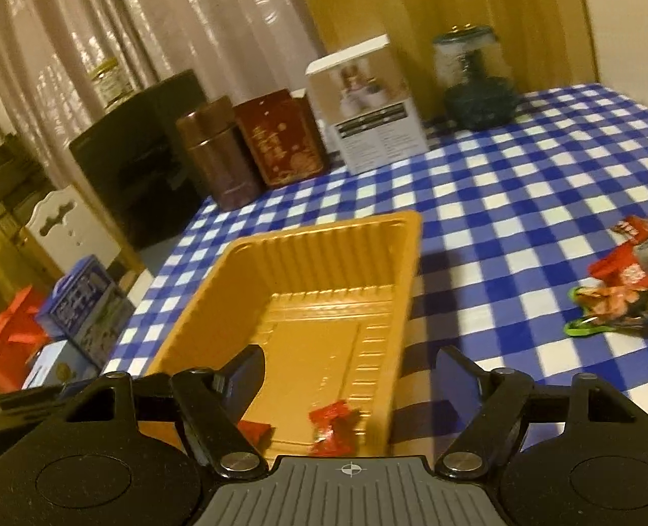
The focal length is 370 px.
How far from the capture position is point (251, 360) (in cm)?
11.9

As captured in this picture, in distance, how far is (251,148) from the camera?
0.631m

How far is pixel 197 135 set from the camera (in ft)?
2.005

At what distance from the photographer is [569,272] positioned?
277 millimetres

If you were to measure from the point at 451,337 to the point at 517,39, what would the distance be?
23.21 inches

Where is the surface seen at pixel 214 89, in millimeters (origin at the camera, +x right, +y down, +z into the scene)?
(-484, -751, 1484)

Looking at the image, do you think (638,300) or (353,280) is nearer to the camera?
(638,300)

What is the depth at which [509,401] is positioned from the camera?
7.4 cm

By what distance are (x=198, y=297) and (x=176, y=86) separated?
0.758 meters

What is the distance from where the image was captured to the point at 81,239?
129.3 centimetres

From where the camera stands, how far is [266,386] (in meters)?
0.325

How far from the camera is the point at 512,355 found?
246 millimetres

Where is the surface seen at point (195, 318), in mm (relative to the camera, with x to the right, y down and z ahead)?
(-122, 53, 343)

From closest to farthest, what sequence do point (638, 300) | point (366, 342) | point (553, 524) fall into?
1. point (553, 524)
2. point (638, 300)
3. point (366, 342)

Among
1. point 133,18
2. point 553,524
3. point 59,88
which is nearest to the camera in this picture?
point 553,524

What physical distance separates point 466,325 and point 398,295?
0.073 m

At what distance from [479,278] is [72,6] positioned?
201.8 centimetres

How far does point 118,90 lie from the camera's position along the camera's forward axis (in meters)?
0.829

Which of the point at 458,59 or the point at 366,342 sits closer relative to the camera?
the point at 366,342

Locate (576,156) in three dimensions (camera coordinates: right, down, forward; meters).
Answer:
(0.322, -0.139, 0.397)

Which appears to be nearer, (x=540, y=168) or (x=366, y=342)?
(x=366, y=342)

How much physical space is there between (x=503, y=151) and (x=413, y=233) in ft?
0.903

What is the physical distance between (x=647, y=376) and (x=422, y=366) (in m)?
0.171
